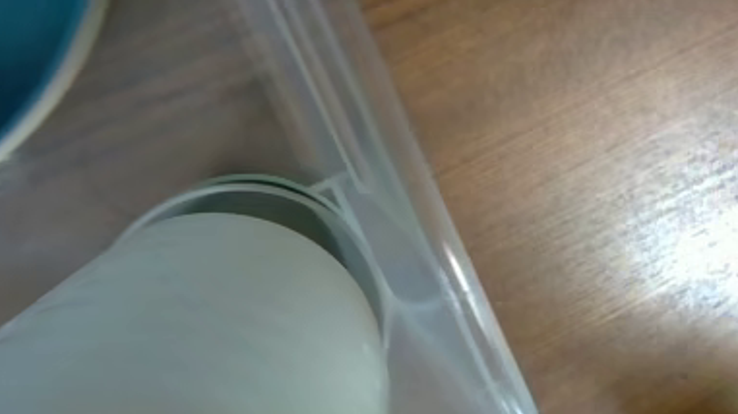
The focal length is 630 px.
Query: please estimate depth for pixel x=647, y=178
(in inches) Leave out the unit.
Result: 12
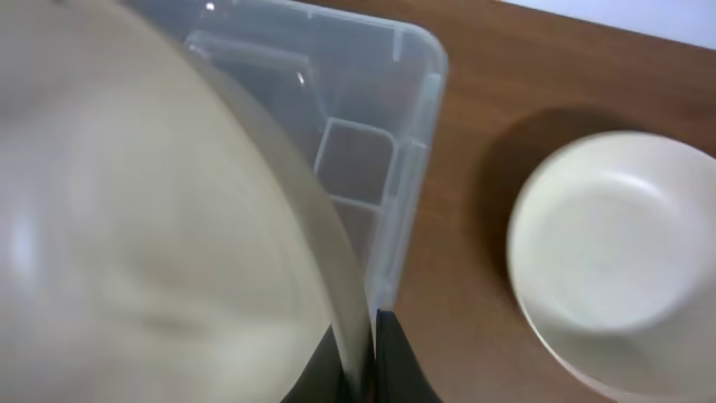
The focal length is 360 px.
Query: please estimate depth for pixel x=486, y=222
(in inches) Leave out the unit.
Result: 13
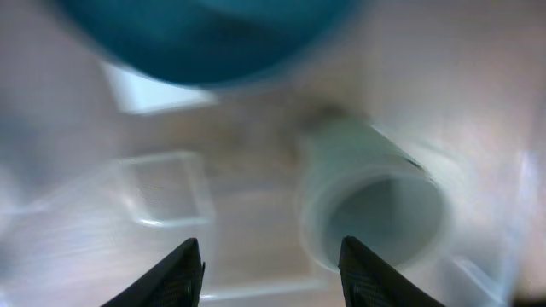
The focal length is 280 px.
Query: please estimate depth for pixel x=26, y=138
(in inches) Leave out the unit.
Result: 10
